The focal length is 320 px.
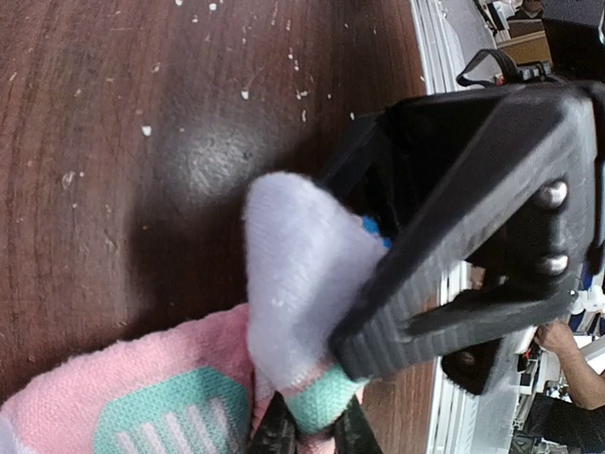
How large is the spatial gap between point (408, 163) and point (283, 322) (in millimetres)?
88

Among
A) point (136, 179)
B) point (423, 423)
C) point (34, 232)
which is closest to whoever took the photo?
point (34, 232)

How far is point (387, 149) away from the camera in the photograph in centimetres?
11.8

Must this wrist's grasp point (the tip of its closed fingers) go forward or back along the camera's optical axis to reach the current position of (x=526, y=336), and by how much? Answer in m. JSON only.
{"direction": "forward", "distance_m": 0.028}

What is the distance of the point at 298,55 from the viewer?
131 millimetres

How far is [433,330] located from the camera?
7.1 cm

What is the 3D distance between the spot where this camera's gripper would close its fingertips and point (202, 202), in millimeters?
73

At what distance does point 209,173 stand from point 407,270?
0.070 metres

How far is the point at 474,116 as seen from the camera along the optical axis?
0.280 ft

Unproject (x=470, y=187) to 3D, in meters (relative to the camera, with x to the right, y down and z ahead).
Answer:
(0.034, -0.010, 0.062)

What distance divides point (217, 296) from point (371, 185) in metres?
0.072

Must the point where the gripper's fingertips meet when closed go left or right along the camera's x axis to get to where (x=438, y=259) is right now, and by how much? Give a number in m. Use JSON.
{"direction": "right", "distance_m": 0.025}

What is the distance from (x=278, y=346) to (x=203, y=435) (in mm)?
45

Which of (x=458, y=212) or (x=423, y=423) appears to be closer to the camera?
(x=458, y=212)

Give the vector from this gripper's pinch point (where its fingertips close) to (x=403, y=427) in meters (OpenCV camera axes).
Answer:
(0.060, 0.073, 0.087)

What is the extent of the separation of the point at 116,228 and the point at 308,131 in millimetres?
88

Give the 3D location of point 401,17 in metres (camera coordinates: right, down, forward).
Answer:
(0.078, -0.188, 0.222)

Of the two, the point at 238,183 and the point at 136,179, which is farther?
the point at 238,183

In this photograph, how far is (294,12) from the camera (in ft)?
0.430

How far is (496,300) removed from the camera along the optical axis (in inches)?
3.10

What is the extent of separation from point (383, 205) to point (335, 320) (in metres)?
0.072

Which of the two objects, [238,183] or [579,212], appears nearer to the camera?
[579,212]

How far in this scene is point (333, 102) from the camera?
0.146m

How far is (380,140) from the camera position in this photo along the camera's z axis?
0.116m

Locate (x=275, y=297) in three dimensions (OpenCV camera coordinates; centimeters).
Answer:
(-0.7, 1.3, 6.5)

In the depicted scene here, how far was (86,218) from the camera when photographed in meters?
0.071

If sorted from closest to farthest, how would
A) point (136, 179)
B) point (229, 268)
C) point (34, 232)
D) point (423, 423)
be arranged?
point (34, 232), point (136, 179), point (229, 268), point (423, 423)
